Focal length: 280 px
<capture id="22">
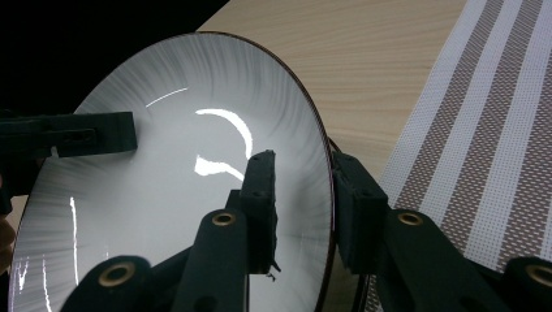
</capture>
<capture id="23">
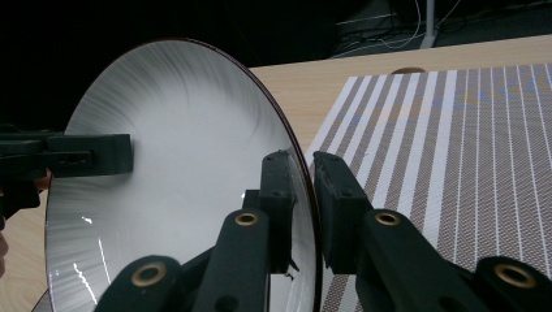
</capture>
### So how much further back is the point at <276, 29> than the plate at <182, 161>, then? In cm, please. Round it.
~156cm

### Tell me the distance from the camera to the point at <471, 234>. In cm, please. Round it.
~22cm

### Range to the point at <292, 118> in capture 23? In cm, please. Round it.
~42cm

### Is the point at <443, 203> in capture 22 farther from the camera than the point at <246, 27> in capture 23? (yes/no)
no

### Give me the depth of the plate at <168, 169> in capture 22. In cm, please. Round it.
~17cm

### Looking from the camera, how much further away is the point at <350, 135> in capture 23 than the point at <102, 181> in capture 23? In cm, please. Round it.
~17cm

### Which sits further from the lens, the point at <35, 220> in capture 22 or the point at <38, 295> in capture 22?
the point at <35, 220> in capture 22

